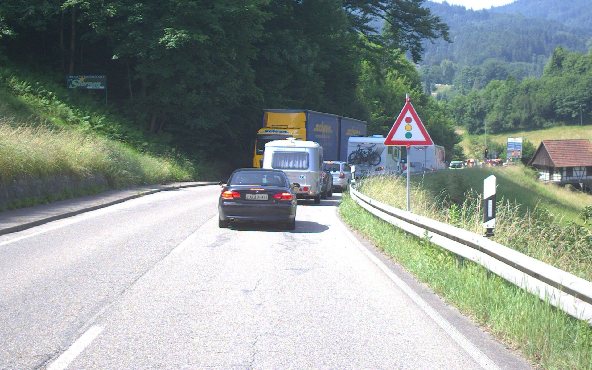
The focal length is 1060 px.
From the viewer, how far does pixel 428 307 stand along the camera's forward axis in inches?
447

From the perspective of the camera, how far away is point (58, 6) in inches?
2085

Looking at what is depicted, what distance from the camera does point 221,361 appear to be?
806 cm

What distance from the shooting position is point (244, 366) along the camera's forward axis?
7.92m

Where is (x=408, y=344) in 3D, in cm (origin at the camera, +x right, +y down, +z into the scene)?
(97, 138, 895)

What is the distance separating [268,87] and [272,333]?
54.9 metres

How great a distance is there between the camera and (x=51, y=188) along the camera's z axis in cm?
3123

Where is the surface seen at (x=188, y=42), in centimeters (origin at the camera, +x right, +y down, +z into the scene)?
(-518, -680, 5200)

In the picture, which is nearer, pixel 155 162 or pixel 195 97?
pixel 155 162

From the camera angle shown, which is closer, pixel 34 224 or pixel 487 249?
pixel 487 249

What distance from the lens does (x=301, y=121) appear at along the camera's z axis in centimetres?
5719

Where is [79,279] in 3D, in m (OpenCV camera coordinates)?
(-2.72, 1.24, 13.39)

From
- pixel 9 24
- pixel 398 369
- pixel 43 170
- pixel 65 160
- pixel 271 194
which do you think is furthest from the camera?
pixel 9 24

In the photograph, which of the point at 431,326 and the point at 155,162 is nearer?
the point at 431,326

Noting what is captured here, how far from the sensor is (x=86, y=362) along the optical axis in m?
8.00

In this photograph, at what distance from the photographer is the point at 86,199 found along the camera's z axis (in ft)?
111

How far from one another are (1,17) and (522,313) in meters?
47.1

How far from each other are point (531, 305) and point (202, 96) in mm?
46674

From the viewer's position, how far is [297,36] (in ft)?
205

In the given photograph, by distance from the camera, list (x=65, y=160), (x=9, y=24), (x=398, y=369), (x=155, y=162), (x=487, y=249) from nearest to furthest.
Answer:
(x=398, y=369), (x=487, y=249), (x=65, y=160), (x=155, y=162), (x=9, y=24)

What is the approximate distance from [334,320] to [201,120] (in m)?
46.7

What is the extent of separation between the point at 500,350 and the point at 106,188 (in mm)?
30378

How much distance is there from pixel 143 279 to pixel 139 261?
92.3 inches
